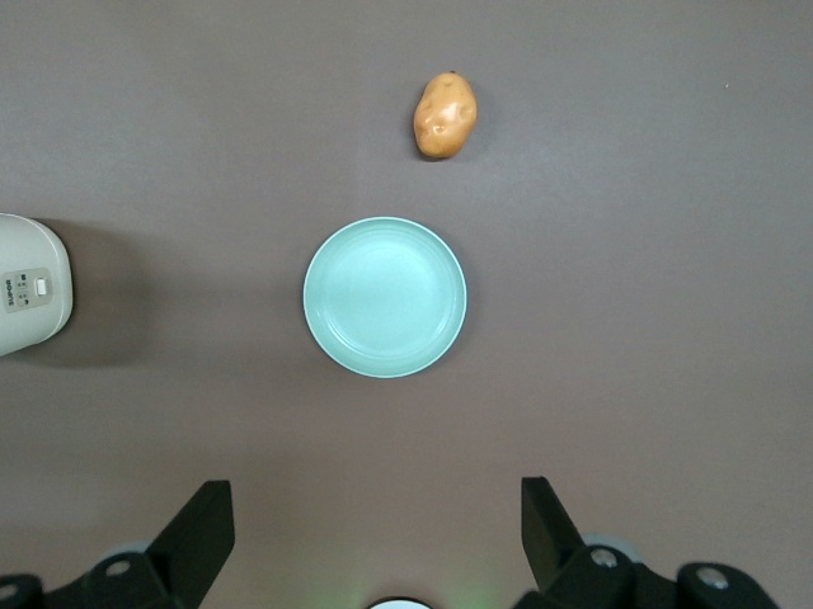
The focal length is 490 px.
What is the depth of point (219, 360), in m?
0.634
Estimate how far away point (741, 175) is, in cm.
58.9
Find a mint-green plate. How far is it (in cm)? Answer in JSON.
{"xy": [385, 284], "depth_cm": 60.5}
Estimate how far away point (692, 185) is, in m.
0.591
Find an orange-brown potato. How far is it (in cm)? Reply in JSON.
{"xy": [445, 121], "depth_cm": 52.9}
